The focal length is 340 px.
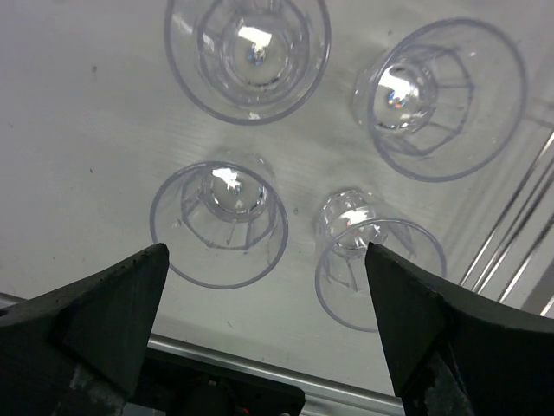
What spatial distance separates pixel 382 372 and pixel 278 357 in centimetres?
11.2

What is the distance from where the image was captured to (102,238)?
11.93 inches

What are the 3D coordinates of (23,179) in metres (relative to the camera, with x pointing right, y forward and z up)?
(-0.220, 0.284, 0.026)

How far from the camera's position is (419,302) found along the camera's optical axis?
3.83 inches

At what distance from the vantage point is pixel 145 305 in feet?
0.406

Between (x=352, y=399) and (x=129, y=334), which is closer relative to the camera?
(x=129, y=334)

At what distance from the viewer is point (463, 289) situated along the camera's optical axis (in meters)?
0.094

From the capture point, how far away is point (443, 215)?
0.293 meters

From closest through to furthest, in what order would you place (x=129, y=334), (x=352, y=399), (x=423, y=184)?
(x=129, y=334) → (x=423, y=184) → (x=352, y=399)

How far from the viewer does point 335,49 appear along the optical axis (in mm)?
248

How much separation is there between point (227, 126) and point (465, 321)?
0.231 meters

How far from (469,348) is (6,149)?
0.346 metres

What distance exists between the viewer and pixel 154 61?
0.251m

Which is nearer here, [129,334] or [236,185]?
[129,334]

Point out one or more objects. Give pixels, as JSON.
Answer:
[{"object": "glasses", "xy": [222, 221]}]

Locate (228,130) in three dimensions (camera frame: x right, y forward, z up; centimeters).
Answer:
(-4.3, 26.9, 6.4)

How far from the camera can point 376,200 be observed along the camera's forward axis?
0.289m

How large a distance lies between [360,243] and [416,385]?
0.208m
